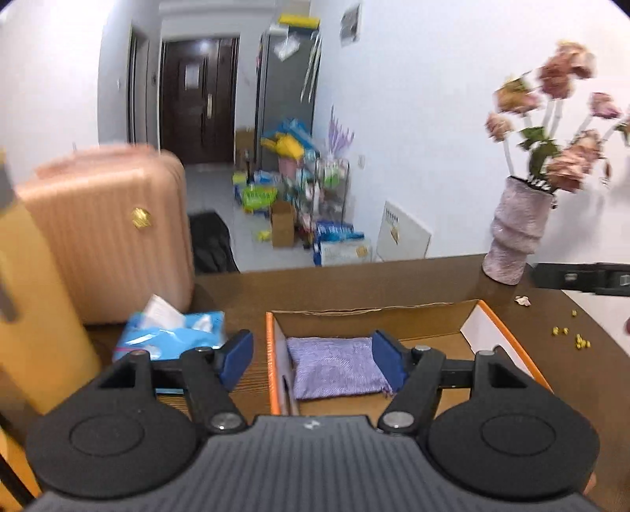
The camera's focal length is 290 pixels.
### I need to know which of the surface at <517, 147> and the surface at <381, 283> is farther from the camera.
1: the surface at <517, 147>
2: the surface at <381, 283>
1: the surface at <517, 147>

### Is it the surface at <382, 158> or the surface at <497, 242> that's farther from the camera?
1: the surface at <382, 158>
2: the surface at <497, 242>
1: the surface at <382, 158>

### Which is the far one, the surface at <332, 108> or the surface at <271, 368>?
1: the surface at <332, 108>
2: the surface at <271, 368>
1: the surface at <332, 108>

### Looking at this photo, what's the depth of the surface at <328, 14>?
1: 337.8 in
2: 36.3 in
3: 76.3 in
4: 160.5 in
3: 76.3 in

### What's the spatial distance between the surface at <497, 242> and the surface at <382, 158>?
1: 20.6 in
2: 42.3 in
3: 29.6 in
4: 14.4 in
2: 42.3 in

